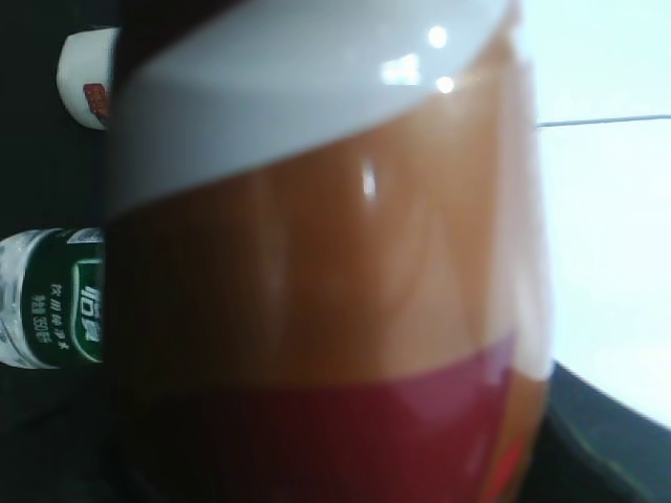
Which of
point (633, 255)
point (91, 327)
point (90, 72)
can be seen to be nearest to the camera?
point (91, 327)

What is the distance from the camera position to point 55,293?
0.494 ft

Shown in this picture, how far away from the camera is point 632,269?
0.326m

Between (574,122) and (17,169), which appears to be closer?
(17,169)

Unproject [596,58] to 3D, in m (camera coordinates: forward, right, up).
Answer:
(0.332, 0.165, 0.112)

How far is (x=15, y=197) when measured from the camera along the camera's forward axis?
195 millimetres

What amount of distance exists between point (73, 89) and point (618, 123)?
1.016 ft

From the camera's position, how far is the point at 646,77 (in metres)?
0.327

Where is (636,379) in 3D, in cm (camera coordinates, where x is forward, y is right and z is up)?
(32.3, 18.6, -9.2)

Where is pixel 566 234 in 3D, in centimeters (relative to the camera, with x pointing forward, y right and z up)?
(33.4, 14.8, -0.1)

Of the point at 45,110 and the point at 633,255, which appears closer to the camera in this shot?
the point at 45,110

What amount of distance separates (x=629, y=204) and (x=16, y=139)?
1.093 ft

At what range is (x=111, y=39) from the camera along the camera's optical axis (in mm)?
208

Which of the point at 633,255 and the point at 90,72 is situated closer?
the point at 90,72

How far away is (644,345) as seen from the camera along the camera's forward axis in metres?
0.323

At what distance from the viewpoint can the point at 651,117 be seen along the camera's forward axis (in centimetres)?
32.6

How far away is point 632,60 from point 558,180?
3.44 inches

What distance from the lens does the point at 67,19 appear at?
23.0 centimetres

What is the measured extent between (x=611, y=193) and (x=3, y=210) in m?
0.328

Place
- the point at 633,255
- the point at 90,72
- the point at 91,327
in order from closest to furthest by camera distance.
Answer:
the point at 91,327 < the point at 90,72 < the point at 633,255

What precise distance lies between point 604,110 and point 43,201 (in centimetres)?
32.1

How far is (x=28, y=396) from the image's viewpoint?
0.620 ft

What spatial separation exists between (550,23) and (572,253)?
0.150 metres
